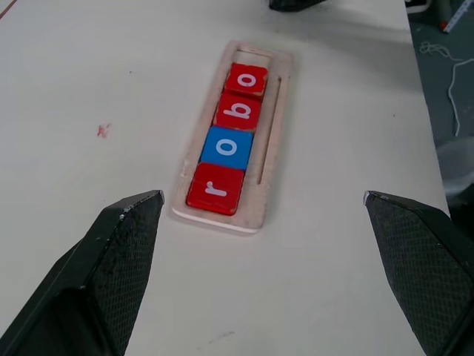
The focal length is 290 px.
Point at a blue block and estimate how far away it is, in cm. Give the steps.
Pixel: (227, 146)
Opposite edges: (205, 143), (249, 152)
Size in pixels = √((249 - 205)² + (152 - 143)²) = 45 px
True size ≈ 3.1 cm
Distance from the camera = focal length × true size / size in pixels = 290 × 3.1 / 45 = 20.0 cm
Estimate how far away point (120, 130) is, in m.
0.211
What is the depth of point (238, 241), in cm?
18.4
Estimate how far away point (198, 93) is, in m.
0.235
